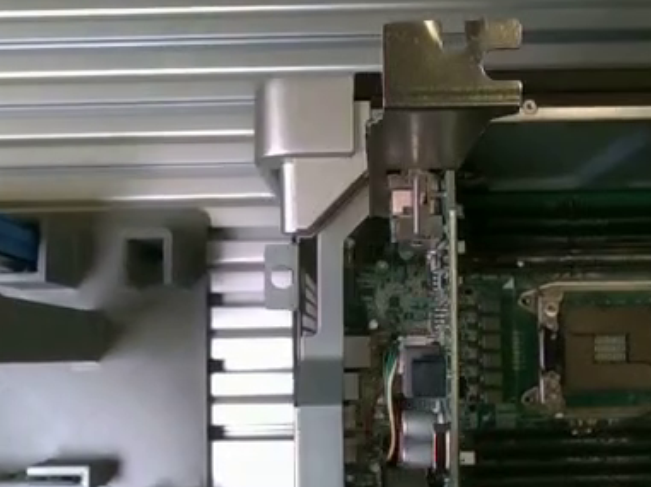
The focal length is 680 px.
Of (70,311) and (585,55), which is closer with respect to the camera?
(70,311)

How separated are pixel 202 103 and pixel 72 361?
0.174 m

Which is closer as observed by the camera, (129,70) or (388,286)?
(388,286)

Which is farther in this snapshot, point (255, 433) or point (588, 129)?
point (255, 433)

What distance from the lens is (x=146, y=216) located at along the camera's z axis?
0.417m

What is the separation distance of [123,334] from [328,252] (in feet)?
0.660

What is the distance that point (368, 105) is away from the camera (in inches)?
9.74

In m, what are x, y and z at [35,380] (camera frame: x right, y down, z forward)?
(-0.174, 0.082, 0.402)

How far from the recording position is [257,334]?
405mm

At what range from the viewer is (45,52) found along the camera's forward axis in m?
0.441

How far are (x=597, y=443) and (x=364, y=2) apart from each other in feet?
0.985

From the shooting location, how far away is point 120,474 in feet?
1.282

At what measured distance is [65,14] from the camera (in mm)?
444

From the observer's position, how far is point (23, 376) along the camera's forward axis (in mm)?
403

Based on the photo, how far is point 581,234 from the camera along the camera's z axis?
0.383 metres

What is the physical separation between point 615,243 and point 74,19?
0.359 meters

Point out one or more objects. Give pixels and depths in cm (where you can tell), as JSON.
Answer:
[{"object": "gpu", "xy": [446, 313]}, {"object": "motherboard", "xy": [610, 453], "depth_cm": 36.1}]

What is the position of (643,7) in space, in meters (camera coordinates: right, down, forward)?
(0.199, -0.147, 0.424)
